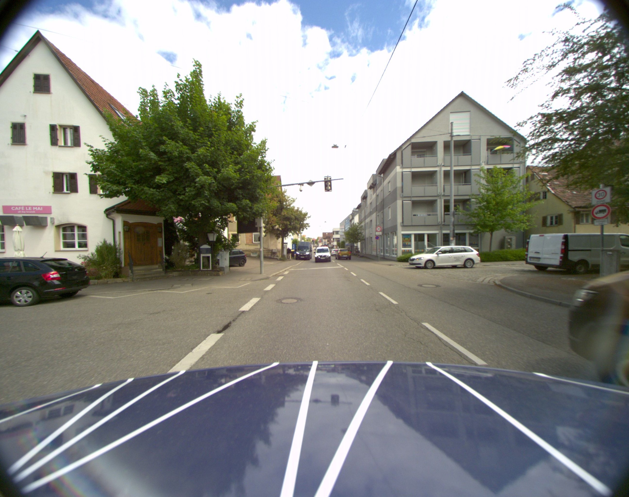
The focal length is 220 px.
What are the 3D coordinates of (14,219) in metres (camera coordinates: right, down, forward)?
(-15.28, -1.60, 11.22)

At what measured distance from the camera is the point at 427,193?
71.2 feet

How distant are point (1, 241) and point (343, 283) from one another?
18143 mm

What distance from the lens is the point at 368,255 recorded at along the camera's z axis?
36.1 m

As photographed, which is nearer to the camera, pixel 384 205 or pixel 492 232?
pixel 492 232

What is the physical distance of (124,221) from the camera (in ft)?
37.6

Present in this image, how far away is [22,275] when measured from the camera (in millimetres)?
6519

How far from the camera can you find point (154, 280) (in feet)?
37.9

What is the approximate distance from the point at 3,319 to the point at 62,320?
5.80ft

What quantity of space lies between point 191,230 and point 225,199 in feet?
11.2

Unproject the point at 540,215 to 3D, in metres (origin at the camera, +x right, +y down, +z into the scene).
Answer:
(20.65, -3.22, 20.26)

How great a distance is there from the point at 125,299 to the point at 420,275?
523 inches

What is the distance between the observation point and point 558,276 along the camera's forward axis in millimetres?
10898

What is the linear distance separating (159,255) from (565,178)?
1804cm

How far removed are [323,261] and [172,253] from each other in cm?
1569

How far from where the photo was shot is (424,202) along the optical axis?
75.5 ft

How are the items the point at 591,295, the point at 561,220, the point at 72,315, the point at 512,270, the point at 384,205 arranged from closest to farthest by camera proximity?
the point at 72,315 < the point at 591,295 < the point at 512,270 < the point at 561,220 < the point at 384,205

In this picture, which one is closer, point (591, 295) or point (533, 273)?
point (591, 295)

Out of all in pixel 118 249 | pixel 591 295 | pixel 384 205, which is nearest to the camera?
pixel 591 295

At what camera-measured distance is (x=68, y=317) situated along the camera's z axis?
5.79m

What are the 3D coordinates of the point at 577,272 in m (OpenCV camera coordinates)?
(12.19, 1.01, 10.28)

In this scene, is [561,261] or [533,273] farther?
[533,273]

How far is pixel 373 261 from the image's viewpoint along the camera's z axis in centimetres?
2497
